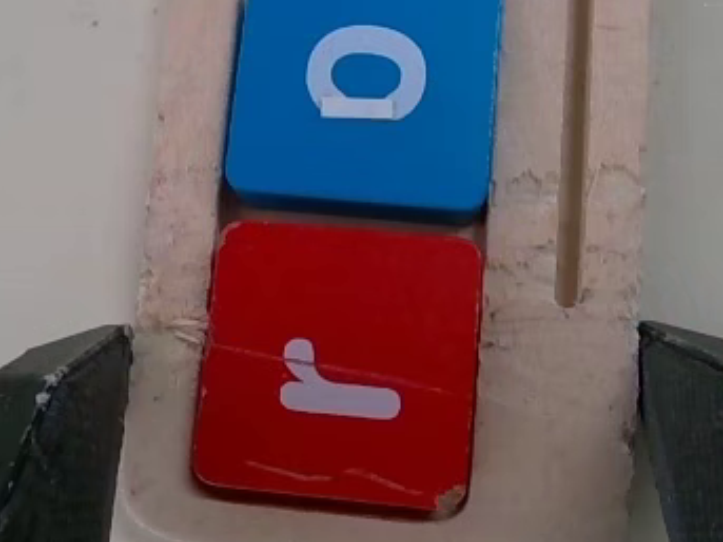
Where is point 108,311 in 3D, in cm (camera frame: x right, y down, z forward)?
(-3.4, 0.5, 11.1)

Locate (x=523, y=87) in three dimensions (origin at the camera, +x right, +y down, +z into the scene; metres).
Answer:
(0.020, -0.023, 0.106)

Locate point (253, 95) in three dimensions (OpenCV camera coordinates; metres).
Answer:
(-0.013, -0.021, 0.102)

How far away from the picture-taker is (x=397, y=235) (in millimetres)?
98

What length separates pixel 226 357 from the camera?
96mm

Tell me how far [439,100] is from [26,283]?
0.061m

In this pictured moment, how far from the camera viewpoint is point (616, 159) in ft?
0.337

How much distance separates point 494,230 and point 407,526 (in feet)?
0.118

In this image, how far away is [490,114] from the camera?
10.2 centimetres

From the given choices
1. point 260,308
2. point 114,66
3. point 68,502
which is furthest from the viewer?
point 114,66

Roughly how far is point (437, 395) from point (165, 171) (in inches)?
1.69

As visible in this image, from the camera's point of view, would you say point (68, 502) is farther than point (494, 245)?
No

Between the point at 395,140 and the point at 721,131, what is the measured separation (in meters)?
0.045

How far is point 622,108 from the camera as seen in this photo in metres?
0.104

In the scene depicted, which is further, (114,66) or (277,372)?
(114,66)

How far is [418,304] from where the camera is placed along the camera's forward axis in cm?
9.7

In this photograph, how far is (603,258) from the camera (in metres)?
0.100

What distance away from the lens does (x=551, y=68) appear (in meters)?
0.106

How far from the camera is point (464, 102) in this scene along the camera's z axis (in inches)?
4.04

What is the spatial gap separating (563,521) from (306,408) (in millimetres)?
31

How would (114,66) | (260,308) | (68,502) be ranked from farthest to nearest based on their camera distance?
(114,66) > (260,308) > (68,502)

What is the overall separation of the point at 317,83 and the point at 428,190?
19 mm
